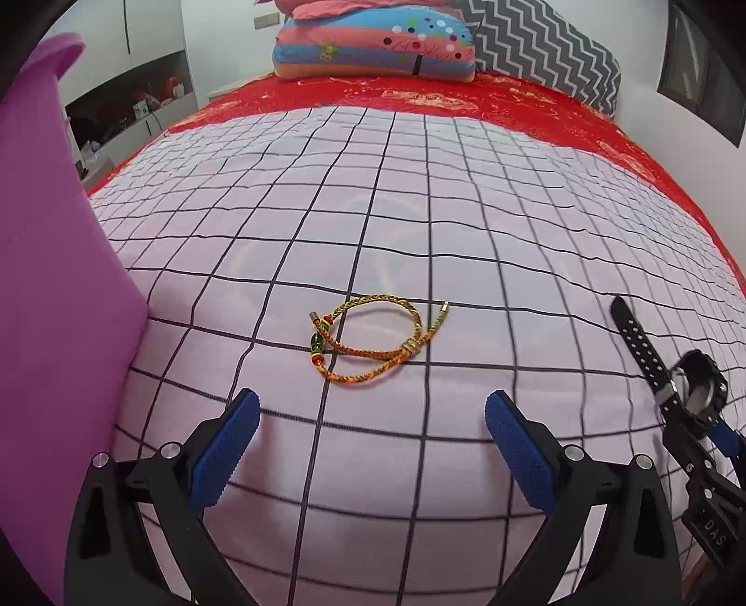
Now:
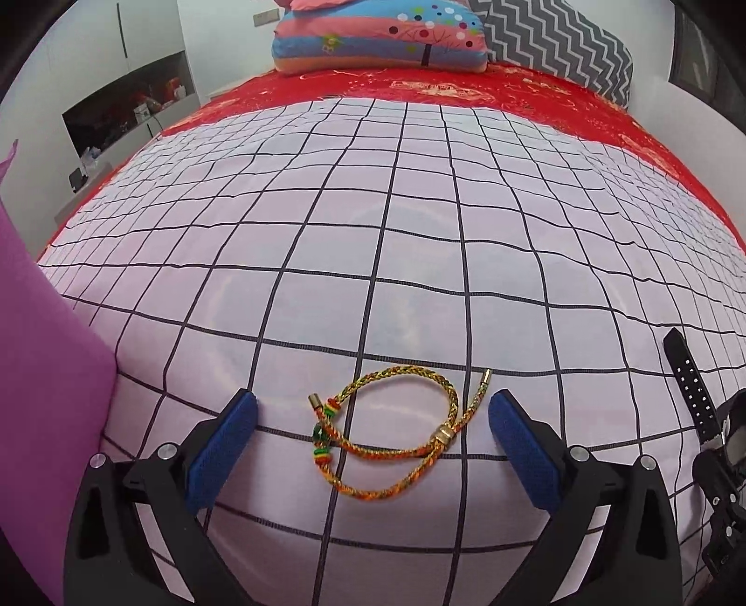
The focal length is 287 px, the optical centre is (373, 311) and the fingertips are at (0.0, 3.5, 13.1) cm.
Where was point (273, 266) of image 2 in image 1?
[285, 238]
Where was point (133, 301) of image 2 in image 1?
[162, 263]
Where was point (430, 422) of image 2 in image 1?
[400, 336]
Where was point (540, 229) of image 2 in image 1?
[496, 215]
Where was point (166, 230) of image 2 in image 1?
[189, 211]
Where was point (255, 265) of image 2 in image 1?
[270, 237]
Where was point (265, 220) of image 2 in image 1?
[276, 206]
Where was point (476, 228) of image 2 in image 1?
[442, 213]
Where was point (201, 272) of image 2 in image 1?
[225, 242]
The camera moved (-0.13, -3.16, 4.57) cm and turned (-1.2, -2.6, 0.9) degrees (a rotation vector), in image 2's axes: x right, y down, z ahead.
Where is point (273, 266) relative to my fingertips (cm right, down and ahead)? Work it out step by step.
Same point in image 1: (285, 238)
Lens distortion: too large to triangulate
Depth ~ 14.7 cm
Right of the camera ~ -5.4 cm
Down from the camera ~ -2.4 cm
Offset = (right, down, depth) - fingertips = (-5.4, -2.4, 14.7) - (0.0, 3.5, 13.1) = (-5.4, -5.9, 1.6) cm
Would the fingertips close on that exact spot? no
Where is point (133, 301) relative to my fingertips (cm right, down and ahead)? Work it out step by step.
Same point in image 1: (162, 263)
Lens distortion: too large to triangulate
Depth ~ 13.6 cm
Right of the camera ~ -15.5 cm
Down from the camera ~ -0.7 cm
Offset = (right, down, depth) - fingertips = (-15.5, -0.7, 13.6) - (0.0, 3.5, 13.1) = (-15.5, -4.2, 0.5) cm
Would the fingertips close on that exact spot? no
